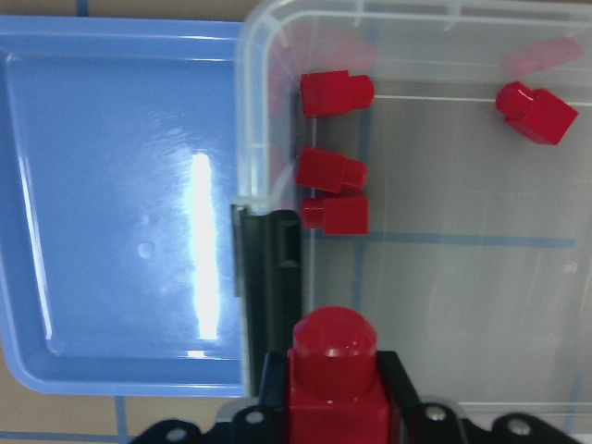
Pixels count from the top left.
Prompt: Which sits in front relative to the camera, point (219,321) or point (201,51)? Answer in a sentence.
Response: Point (201,51) sits closer.

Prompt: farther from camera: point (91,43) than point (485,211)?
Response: No.

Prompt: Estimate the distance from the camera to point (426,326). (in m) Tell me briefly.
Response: Around 0.426 meters.

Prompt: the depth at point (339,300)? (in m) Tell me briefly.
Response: About 0.417 meters from the camera.

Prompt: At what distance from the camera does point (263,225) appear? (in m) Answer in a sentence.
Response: That's 0.216 meters.

